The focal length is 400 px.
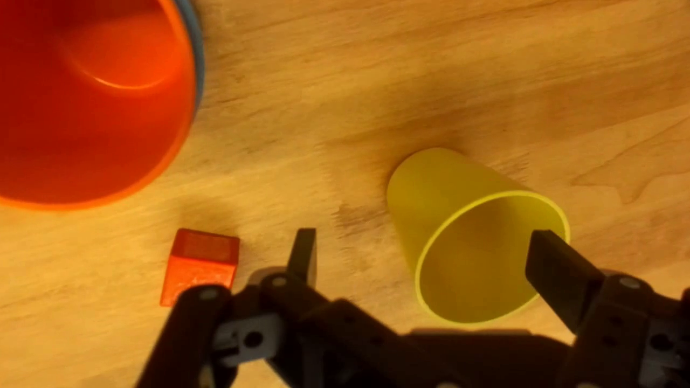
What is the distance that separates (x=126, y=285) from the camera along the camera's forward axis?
24.9 centimetres

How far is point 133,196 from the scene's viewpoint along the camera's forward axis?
8.75 inches

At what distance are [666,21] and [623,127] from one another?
0.216 feet

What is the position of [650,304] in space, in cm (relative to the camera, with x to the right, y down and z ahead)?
(8.2, 2.9, 10.7)

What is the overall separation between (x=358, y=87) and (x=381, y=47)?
24mm

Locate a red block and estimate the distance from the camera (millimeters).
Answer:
[199, 267], 219 millimeters

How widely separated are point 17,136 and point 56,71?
4.5cm

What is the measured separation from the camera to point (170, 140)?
0.121 meters

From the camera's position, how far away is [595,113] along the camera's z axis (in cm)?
25.7

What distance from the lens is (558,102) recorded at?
9.73 inches

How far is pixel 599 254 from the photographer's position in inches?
12.60

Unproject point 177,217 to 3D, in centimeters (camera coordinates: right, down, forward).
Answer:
(-10.0, 1.3, 23.4)

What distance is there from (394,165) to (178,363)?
18.3 cm

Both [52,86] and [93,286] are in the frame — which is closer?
[52,86]

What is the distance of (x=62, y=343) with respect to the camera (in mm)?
259

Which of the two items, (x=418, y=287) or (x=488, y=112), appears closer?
(x=418, y=287)

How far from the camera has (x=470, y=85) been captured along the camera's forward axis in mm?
231

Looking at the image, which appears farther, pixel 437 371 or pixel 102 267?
pixel 102 267
